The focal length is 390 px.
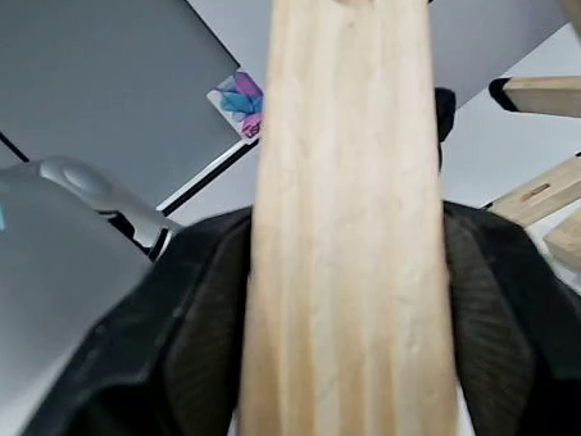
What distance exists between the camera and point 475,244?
0.064 metres

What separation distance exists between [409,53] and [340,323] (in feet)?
0.192

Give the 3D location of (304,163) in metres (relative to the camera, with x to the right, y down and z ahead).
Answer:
(0.003, -0.011, 0.081)

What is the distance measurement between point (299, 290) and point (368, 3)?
6.5 cm

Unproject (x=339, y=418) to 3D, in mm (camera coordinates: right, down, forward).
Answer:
(9, 35, 70)

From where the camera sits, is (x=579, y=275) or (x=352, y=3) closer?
(x=352, y=3)

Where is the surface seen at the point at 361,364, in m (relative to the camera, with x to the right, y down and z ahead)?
(0.013, 0.027, 0.071)

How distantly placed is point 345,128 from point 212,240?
1.39 inches

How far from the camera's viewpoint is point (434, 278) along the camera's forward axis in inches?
2.83

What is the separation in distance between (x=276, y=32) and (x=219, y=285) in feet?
0.195

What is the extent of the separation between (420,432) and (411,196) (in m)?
0.042

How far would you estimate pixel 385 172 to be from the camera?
0.077 m

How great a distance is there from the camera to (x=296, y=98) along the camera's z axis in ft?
0.278

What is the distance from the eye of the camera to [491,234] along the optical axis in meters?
0.065

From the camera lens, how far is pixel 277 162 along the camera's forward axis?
8.3cm

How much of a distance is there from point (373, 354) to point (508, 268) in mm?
28

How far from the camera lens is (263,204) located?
0.082m

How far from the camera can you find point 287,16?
0.089 metres

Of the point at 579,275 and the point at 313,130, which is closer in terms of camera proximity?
the point at 313,130

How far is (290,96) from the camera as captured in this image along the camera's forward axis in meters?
0.085
